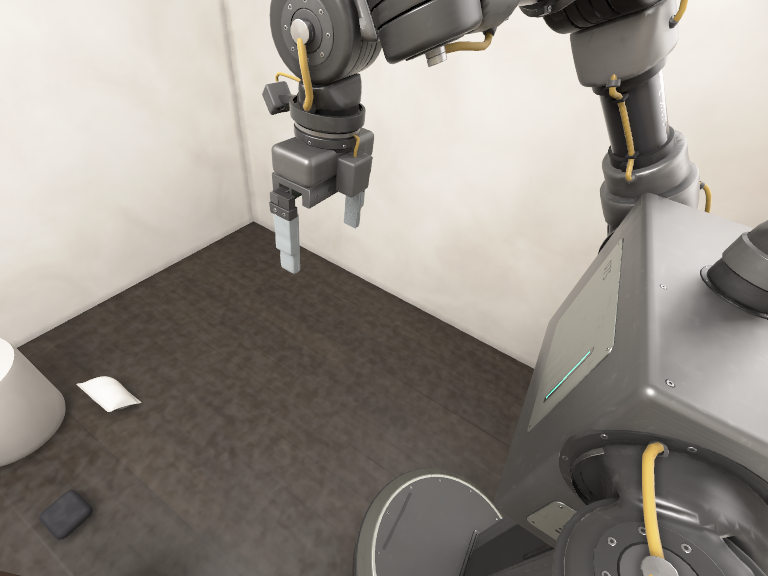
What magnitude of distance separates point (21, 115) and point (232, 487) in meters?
1.626

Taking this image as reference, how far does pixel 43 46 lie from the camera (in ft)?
4.125

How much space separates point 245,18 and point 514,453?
218.4 centimetres

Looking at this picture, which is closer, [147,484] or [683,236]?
[683,236]

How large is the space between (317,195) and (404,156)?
146.2 centimetres

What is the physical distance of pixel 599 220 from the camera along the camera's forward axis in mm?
1384

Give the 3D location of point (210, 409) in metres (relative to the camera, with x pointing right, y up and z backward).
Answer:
(-0.784, -0.549, -1.548)

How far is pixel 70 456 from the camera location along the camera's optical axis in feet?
4.396

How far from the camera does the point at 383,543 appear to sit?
1076 millimetres

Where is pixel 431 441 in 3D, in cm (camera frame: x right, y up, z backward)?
(22.0, -71.2, -159.0)

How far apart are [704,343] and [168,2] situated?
218.2 centimetres

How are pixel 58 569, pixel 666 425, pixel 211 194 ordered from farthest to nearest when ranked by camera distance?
1. pixel 211 194
2. pixel 58 569
3. pixel 666 425

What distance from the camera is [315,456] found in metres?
1.470

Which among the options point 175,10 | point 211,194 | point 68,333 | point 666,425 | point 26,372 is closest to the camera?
point 666,425

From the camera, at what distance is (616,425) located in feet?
0.782

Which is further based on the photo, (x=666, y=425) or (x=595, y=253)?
(x=595, y=253)

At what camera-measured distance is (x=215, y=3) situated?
5.548 ft

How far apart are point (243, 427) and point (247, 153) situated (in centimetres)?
167.9

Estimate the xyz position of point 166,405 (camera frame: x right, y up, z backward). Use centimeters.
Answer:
(-97.3, -52.5, -153.3)

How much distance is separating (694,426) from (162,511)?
1.627 m

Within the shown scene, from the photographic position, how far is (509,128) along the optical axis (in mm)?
1370

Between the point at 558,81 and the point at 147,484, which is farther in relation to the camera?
the point at 147,484

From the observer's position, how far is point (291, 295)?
6.947 ft
